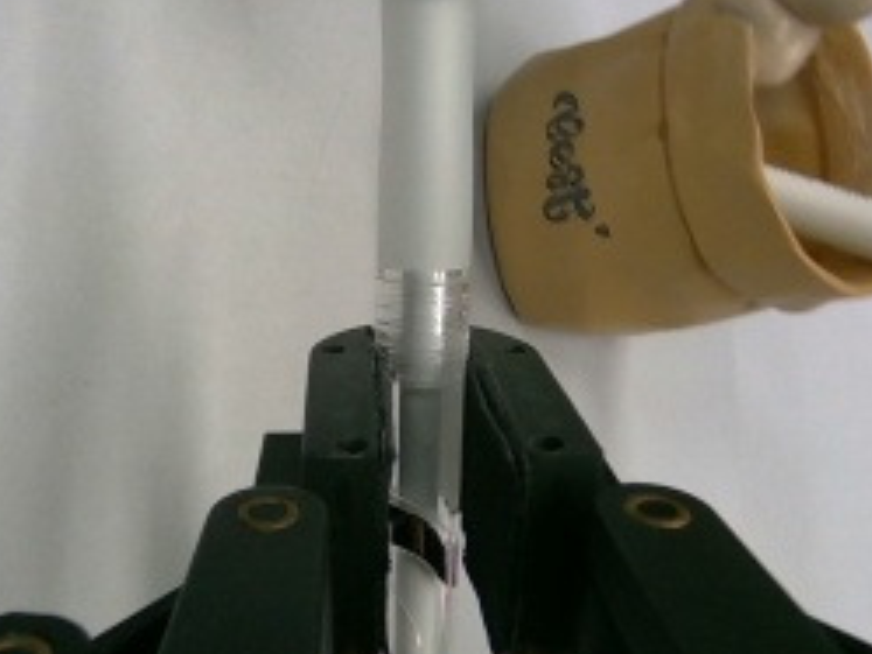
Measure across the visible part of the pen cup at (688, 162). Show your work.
Real size ≈ 7.1 cm
Edges: (667, 10), (710, 318)
Size in pixels = √((710 - 667)² + (318 - 10)²) = 311 px
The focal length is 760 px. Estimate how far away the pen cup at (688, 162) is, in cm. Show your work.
Depth = focal length × real size / size in pixels = 760 × 7.1 / 311 = 17.4 cm
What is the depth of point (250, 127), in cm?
17.5
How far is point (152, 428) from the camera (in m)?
0.151
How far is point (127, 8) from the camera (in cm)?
16.3
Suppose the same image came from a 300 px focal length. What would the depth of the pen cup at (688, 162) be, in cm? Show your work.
Depth = focal length × real size / size in pixels = 300 × 7.1 / 311 = 6.8 cm
